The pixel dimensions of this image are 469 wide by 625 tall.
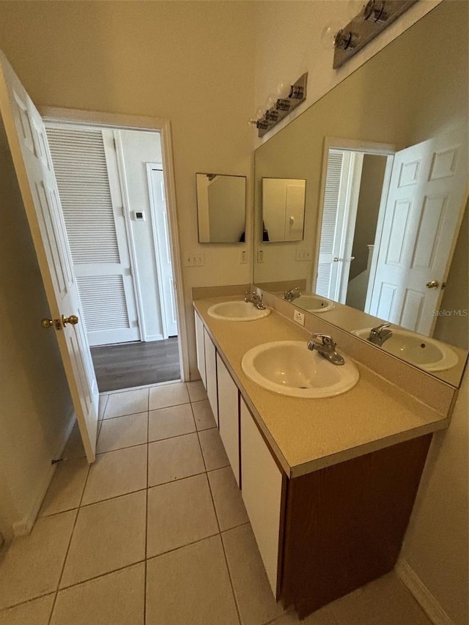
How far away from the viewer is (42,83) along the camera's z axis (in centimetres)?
146

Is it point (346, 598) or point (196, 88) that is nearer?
point (346, 598)

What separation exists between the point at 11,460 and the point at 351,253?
1.80 meters

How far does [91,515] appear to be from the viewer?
124 centimetres

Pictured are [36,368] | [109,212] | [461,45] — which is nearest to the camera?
[461,45]

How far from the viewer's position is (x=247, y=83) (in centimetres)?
177

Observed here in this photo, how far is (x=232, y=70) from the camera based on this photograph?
1.72 meters

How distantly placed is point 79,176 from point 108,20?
56.8 inches

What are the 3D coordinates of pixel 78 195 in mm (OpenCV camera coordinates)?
(-1613, -1207, 2623)

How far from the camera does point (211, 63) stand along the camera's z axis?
167 centimetres

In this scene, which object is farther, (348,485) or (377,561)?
(377,561)

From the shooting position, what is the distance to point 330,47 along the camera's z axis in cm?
106

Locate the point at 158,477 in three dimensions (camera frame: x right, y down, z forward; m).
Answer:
(-0.43, 0.93, 1.43)

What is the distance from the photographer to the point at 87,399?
162 centimetres

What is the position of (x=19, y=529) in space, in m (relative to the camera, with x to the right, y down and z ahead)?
(-0.98, 0.99, 1.15)

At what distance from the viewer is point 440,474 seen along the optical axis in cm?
80

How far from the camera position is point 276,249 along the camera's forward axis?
182 cm

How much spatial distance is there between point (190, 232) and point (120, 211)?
4.34 feet

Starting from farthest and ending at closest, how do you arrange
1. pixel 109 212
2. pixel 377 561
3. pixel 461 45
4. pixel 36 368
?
pixel 109 212, pixel 36 368, pixel 377 561, pixel 461 45

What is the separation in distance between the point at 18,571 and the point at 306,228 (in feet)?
6.90

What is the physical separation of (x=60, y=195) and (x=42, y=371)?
6.45 feet

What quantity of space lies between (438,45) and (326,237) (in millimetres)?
733

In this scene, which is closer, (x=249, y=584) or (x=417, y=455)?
(x=417, y=455)
